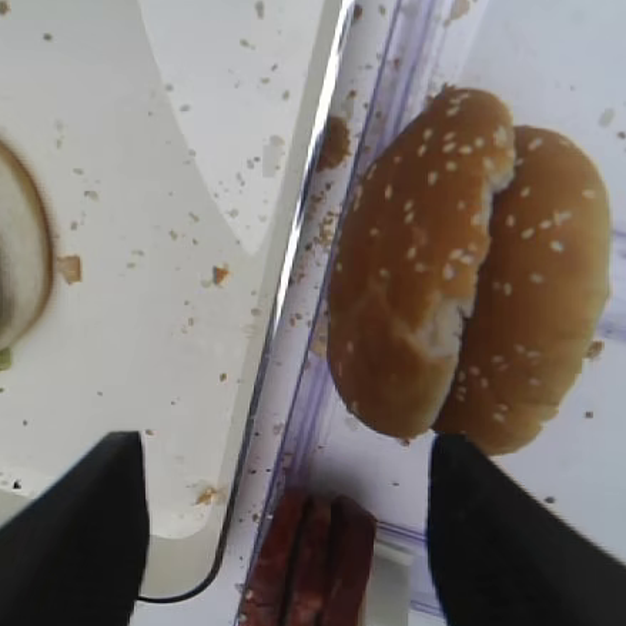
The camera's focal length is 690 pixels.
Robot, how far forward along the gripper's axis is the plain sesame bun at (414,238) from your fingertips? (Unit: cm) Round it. 4cm
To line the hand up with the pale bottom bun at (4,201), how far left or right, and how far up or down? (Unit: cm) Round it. left: 9cm, up: 2cm
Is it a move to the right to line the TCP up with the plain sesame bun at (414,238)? yes
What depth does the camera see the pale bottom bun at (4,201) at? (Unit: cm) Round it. 24cm
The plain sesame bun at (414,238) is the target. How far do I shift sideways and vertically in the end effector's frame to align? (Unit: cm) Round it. right: 3cm, up: 3cm
